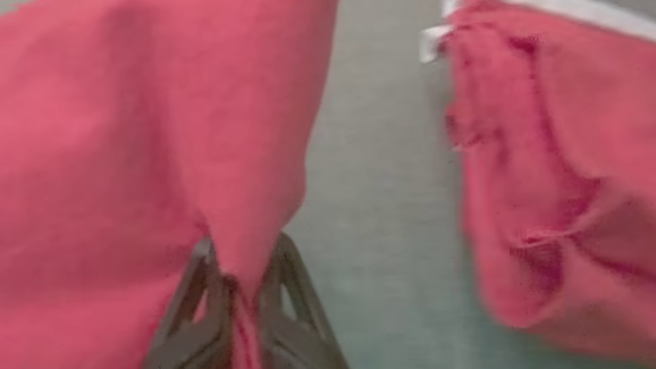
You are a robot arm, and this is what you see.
nearer the camera, the surface at (608, 80) or the surface at (599, 177) - the surface at (599, 177)
nearer the camera, the surface at (617, 267) or the surface at (526, 77) - the surface at (617, 267)
nearer the camera, the surface at (355, 176) or the surface at (649, 189) - the surface at (649, 189)
the surface at (453, 142) observed depth - 23 centimetres
line length the surface at (599, 177) to the surface at (355, 176) - 9 centimetres
3D distance between the surface at (617, 267) and the surface at (649, 189) - 2 centimetres
